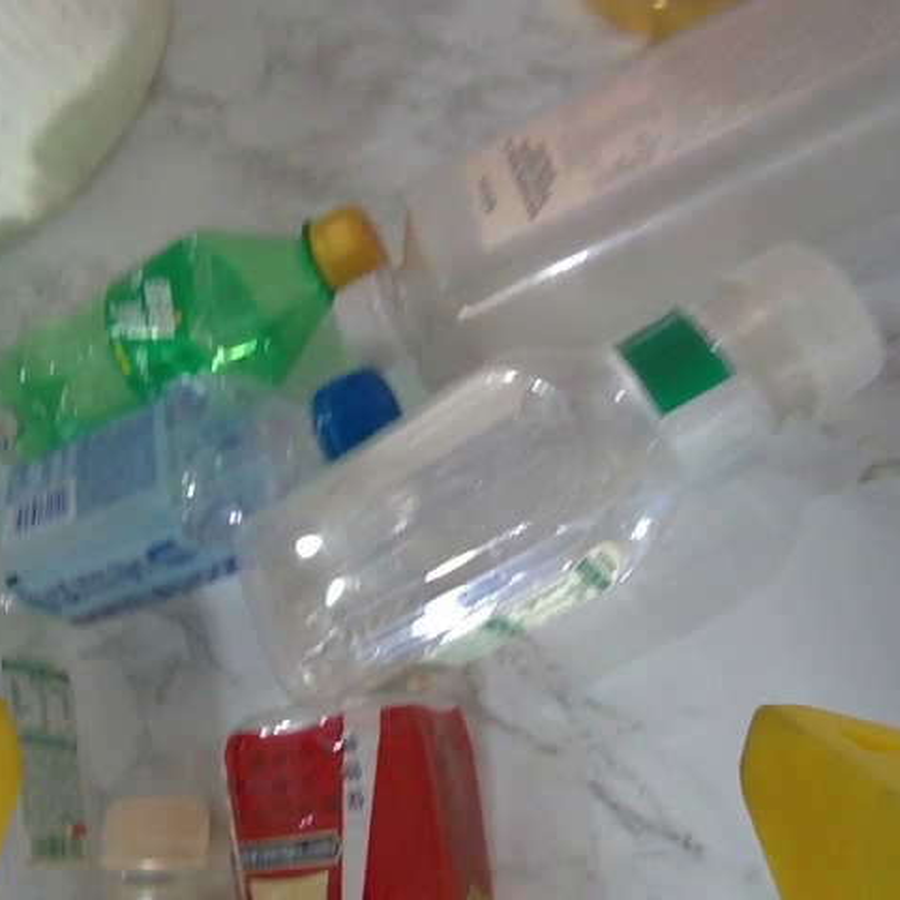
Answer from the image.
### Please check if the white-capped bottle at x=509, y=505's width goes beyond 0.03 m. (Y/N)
Y

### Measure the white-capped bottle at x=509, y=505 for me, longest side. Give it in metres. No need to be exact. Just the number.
0.16

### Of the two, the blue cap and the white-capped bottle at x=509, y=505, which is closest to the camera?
white-capped bottle

